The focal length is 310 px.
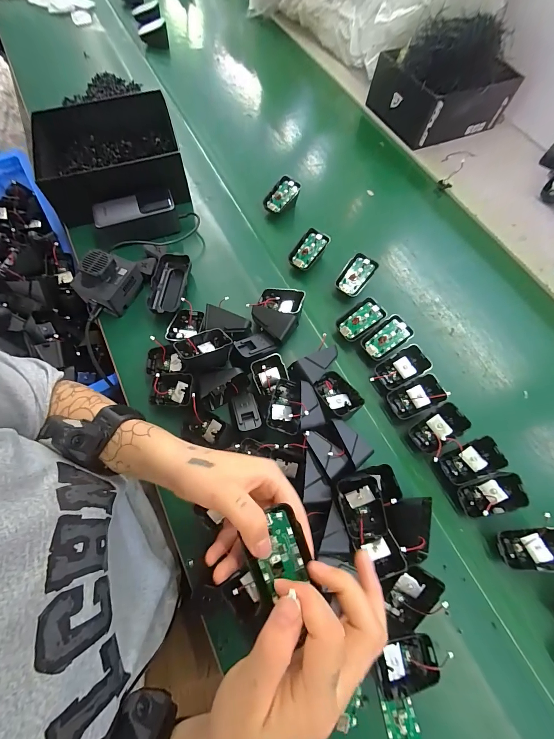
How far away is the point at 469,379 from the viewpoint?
47.5 centimetres

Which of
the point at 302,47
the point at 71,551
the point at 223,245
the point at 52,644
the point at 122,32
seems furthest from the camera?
the point at 302,47

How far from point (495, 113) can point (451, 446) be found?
781 mm

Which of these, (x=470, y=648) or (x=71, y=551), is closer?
(x=71, y=551)

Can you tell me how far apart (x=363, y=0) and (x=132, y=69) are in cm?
61.2

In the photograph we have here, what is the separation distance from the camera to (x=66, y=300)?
1.719ft

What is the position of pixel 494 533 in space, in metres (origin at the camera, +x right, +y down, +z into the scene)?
(0.261, 0.201, 0.369)

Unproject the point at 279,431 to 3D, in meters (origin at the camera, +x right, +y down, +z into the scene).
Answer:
(0.001, 0.080, 0.375)

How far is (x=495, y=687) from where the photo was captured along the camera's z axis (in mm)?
308

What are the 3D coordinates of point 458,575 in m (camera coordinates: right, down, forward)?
(0.211, 0.245, 0.352)

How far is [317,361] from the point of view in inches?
16.41

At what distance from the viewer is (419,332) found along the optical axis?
0.501 m

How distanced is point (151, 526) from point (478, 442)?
1.468ft

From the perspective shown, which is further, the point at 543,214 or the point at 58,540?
the point at 543,214

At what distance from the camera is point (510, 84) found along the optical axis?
2.339ft

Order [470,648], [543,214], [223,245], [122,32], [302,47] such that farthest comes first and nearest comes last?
[302,47]
[122,32]
[543,214]
[223,245]
[470,648]

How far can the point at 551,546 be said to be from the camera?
1.152ft

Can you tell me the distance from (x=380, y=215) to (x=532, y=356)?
1.902 ft

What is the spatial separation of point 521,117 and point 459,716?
1.068 meters

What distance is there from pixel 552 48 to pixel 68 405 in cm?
106.3

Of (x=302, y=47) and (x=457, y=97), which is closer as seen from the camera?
(x=457, y=97)

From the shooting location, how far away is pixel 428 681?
0.286 meters

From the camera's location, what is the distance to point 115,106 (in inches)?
23.37
